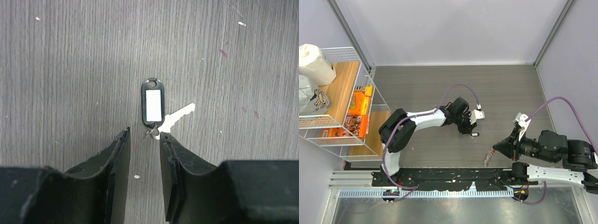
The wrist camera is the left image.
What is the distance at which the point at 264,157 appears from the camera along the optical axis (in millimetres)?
195

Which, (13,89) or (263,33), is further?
(263,33)

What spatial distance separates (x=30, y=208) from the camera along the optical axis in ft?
0.096

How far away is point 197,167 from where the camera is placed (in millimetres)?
74

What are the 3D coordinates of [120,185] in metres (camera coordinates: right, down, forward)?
(-0.015, 0.037, 0.092)

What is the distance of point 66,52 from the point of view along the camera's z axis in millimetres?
167

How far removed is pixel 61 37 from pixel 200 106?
0.147m

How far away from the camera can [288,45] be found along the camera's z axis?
0.620ft

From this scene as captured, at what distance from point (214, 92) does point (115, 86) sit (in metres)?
0.098

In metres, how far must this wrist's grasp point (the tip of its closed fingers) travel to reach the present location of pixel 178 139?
0.047

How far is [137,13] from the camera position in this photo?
17.1 centimetres

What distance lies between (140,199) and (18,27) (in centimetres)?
19.7

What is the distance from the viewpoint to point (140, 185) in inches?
7.20

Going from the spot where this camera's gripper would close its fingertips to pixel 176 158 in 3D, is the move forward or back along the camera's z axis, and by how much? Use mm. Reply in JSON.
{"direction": "back", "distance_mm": 62}

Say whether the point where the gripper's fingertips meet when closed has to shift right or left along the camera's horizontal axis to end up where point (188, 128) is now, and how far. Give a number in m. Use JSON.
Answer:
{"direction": "right", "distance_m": 0.042}

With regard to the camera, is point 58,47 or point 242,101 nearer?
point 58,47

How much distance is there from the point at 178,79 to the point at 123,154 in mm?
106

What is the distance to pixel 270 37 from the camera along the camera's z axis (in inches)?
7.33

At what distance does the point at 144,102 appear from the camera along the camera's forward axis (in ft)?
0.578

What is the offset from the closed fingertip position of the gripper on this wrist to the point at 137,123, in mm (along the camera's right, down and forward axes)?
(-9, -8, 29)

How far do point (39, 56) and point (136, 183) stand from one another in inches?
5.93

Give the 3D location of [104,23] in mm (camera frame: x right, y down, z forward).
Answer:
(-42, -83, 169)

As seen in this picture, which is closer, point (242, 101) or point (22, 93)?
point (22, 93)

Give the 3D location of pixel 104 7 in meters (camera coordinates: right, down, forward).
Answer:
(-0.042, -0.097, 0.168)

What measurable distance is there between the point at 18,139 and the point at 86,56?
9.9 cm
